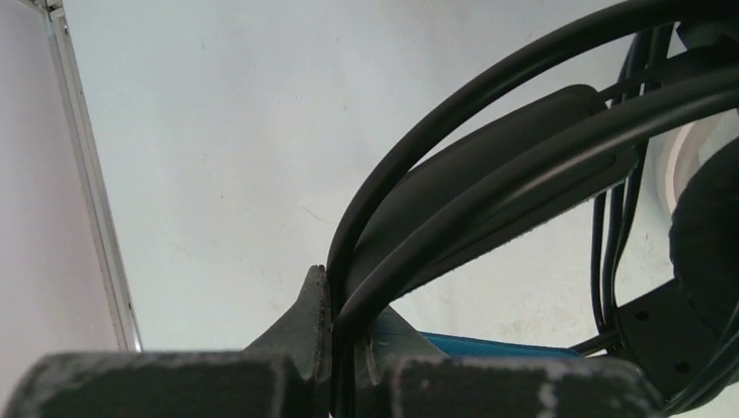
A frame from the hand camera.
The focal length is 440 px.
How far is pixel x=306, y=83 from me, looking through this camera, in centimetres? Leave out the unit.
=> 44.2
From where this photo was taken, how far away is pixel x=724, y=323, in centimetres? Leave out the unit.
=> 17.0
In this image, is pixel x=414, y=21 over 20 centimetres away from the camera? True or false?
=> True
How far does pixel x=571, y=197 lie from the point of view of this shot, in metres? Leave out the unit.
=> 0.083
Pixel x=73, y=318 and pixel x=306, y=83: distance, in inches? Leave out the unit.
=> 14.9
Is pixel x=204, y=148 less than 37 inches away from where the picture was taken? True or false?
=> True
